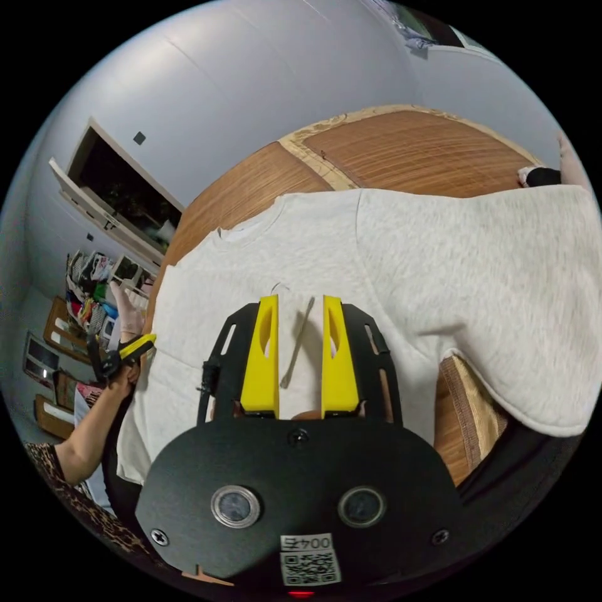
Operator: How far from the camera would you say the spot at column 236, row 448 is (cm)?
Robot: 4.1
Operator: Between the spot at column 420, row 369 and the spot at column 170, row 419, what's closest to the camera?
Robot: spot at column 420, row 369
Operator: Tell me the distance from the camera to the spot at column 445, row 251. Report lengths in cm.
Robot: 16.1
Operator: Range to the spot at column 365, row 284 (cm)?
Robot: 21.0
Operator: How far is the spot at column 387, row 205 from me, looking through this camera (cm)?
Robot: 22.9
